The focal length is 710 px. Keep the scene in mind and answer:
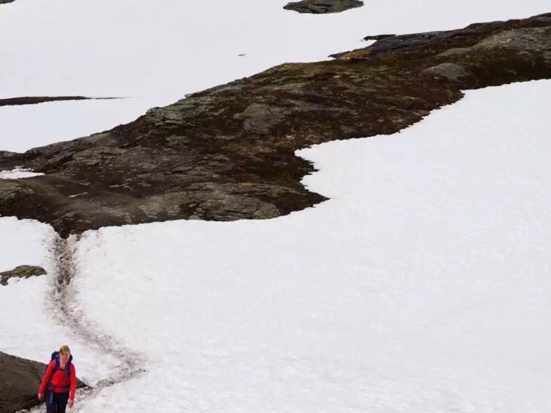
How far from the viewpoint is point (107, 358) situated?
25229 mm

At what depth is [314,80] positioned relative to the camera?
6095 cm

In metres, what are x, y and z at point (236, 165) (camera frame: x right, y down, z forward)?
(-2.53, -2.67, 45.74)

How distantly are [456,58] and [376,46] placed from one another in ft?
41.4

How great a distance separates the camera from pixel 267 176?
1739 inches

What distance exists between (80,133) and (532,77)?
37599mm

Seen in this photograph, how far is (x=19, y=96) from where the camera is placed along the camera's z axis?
222ft

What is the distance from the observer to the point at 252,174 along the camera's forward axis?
44193 mm

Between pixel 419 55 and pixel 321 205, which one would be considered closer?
pixel 321 205

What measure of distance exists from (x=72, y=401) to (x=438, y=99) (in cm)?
4437

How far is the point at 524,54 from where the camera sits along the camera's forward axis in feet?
209

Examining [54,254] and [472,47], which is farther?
[472,47]

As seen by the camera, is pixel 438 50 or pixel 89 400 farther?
pixel 438 50

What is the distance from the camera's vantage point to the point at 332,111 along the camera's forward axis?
53.5 metres

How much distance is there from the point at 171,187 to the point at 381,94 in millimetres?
22468

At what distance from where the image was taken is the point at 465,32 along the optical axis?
75.1m

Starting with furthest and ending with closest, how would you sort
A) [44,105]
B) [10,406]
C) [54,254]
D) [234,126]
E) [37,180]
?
1. [44,105]
2. [234,126]
3. [37,180]
4. [54,254]
5. [10,406]

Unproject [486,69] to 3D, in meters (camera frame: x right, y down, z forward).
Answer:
(18.18, -11.76, 61.43)

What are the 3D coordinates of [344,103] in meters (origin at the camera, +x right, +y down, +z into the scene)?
(5.32, -7.92, 54.84)

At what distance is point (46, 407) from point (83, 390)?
2803mm

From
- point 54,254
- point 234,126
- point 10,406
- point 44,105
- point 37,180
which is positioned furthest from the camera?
point 44,105

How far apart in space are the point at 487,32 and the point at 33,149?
156 ft

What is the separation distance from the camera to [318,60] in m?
74.2
